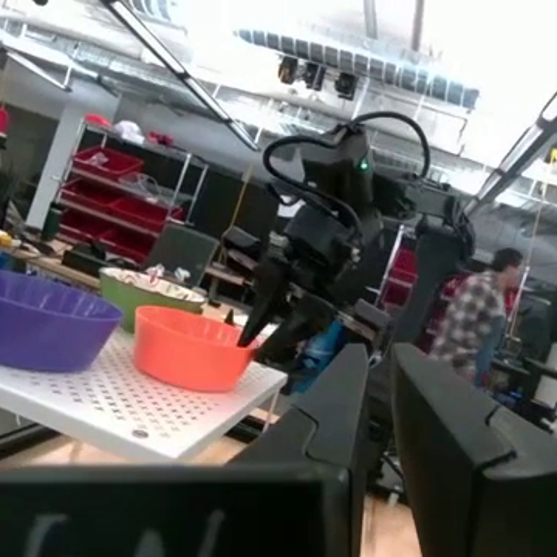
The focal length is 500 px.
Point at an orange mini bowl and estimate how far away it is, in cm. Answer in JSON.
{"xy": [189, 355], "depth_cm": 42.1}
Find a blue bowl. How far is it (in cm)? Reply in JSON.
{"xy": [34, 325], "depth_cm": 33.8}
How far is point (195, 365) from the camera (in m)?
0.425
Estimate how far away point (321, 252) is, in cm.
46.6
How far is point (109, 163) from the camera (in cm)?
447.0
